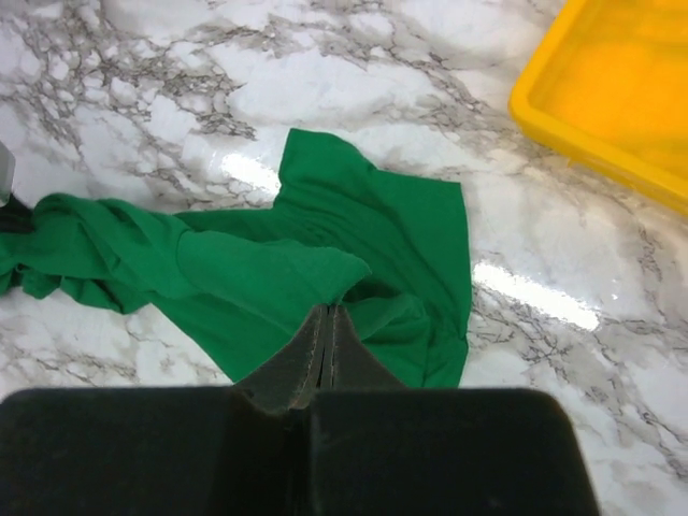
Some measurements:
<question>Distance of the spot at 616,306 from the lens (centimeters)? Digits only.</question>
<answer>32.2</answer>
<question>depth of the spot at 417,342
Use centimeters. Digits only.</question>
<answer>33.7</answer>
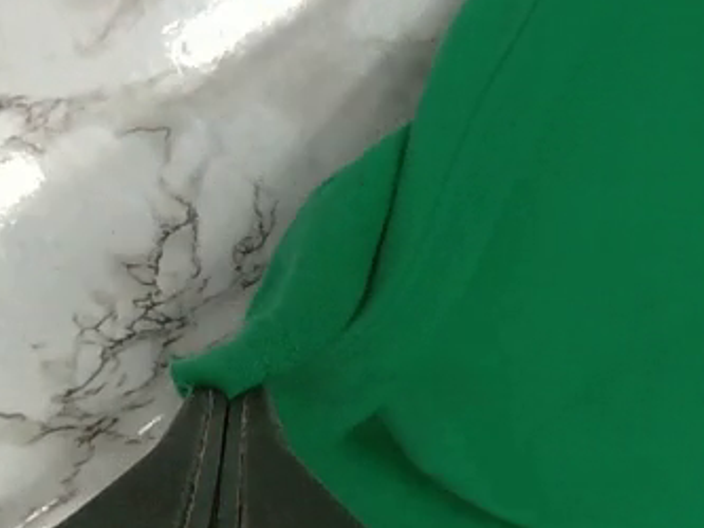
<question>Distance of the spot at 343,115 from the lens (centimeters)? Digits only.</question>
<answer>29.4</answer>
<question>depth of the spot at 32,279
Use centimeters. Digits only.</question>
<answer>26.2</answer>
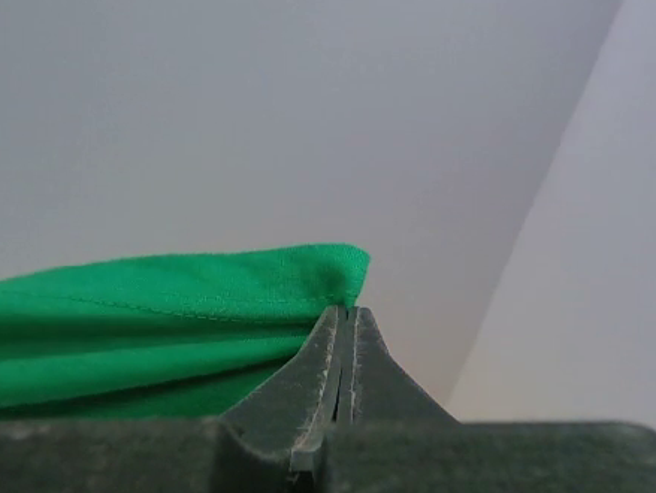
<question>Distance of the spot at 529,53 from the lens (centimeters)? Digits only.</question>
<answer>50.5</answer>
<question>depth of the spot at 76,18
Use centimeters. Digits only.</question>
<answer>41.6</answer>
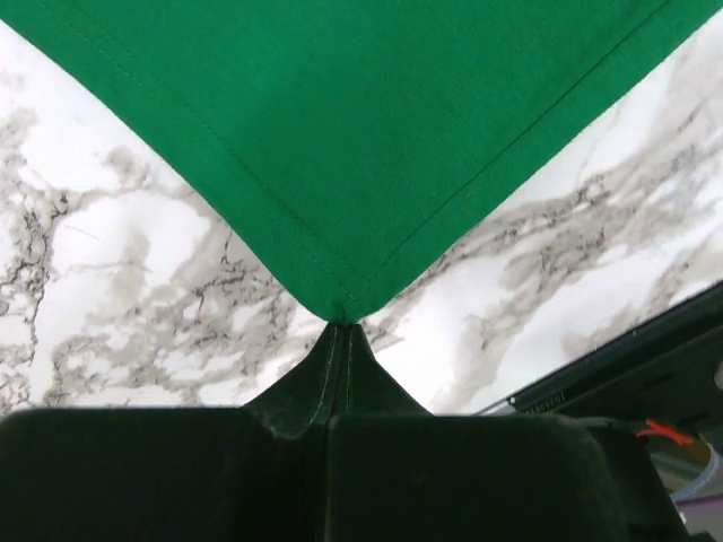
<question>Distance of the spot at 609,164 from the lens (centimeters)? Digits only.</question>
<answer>16.0</answer>
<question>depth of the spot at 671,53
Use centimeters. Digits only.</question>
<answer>13.8</answer>
